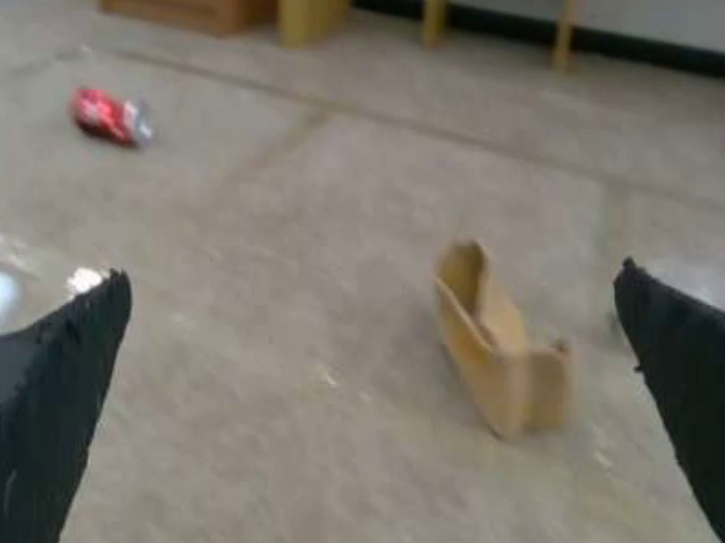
Checking: how far is the surface at 357,249 from my camera right now?
A) 0.412 meters
B) 0.785 meters
C) 0.113 meters
D) 0.216 meters
=> B
I wonder if the surface at 390,60 is further away from the camera than the surface at 504,425.
A) No
B) Yes
=> B
quick q: the cardboard scrap located at 498,356 farther from cam than the surface at 233,329?
A) No
B) Yes
=> A
What's the distance to the surface at 364,70 from the camera position?
A) 1.364 meters
B) 2.146 meters
=> A
depth from camera for the surface at 302,515
A) 1.206 meters
B) 1.926 meters
C) 0.472 meters
D) 0.755 meters
=> C
Depth of the surface at 298,76 from the viewer?
A) 0.444 meters
B) 1.300 meters
C) 0.759 meters
=> B
What is the direct line distance between the cardboard scrap located at 498,356 and the surface at 233,329?
A) 0.282 meters
B) 0.495 meters
=> A
In the actual world, the surface at 364,70 is how far from the surface at 390,60?
A) 0.140 meters
B) 0.209 meters
C) 0.093 meters
=> C
